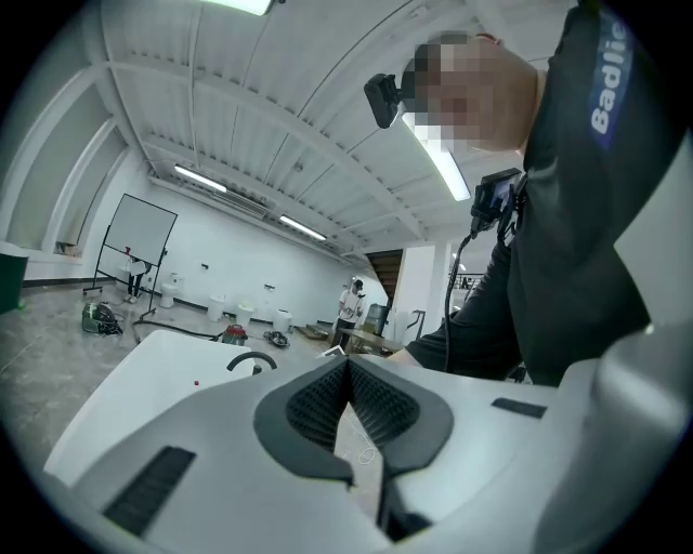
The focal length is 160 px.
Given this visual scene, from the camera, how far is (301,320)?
5.073 meters

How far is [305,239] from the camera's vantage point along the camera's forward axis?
4.854 metres

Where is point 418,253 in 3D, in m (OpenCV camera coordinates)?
(1.642, -0.557, 3.606)

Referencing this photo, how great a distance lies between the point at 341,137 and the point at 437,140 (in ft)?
3.680

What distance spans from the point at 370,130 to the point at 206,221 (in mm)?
4298

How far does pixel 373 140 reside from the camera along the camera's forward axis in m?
1.540

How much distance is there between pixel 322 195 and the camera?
2884 mm

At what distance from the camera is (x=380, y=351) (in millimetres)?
3216

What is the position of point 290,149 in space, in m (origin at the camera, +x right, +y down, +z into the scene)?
(-0.809, -1.817, 1.904)

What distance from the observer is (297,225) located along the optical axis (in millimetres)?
3540

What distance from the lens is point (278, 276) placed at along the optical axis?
15.119ft

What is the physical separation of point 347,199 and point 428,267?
2.394 metres

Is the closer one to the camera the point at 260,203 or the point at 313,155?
the point at 313,155

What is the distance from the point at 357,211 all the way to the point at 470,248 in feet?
8.463

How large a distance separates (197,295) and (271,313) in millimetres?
2053

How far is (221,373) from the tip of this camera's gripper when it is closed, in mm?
1421

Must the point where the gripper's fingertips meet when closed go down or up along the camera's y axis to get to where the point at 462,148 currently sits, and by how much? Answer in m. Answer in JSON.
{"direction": "up", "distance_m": 1.427}

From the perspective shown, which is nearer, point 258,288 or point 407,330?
point 407,330

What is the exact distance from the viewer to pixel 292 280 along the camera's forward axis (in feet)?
15.985

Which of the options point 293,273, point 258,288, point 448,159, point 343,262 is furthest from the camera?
point 343,262

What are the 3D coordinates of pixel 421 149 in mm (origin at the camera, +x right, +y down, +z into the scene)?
(833, -1446, 1475)

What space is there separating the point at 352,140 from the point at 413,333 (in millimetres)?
3553

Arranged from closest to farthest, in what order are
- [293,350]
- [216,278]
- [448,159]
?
[448,159] → [293,350] → [216,278]

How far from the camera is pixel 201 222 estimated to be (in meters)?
3.226

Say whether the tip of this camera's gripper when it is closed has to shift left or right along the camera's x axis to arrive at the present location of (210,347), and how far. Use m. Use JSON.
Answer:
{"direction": "left", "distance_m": 1.044}

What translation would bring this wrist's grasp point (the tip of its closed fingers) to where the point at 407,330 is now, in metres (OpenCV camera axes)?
(1.305, 1.113, 3.268)

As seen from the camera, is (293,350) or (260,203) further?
(260,203)
